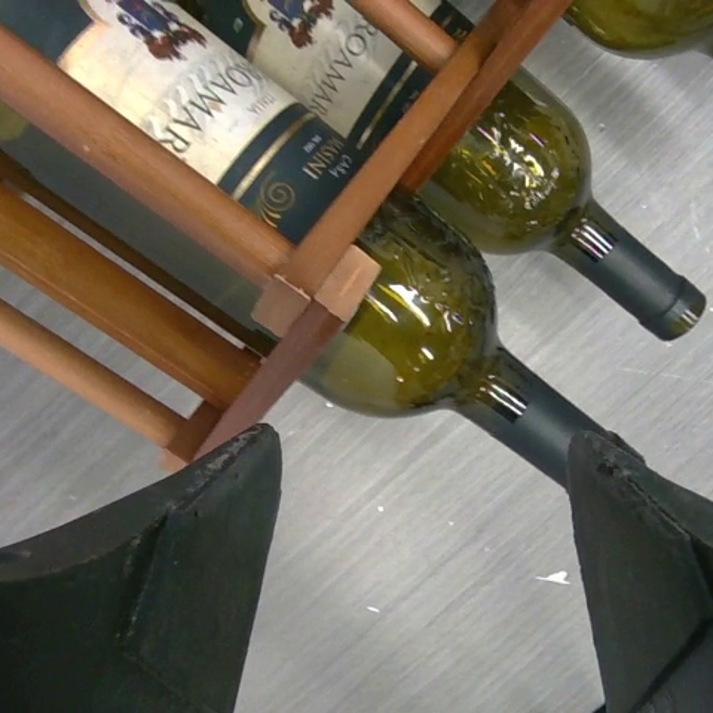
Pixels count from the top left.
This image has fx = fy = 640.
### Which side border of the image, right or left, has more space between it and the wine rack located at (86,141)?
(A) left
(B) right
B

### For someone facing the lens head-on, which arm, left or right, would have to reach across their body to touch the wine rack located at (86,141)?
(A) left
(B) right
A

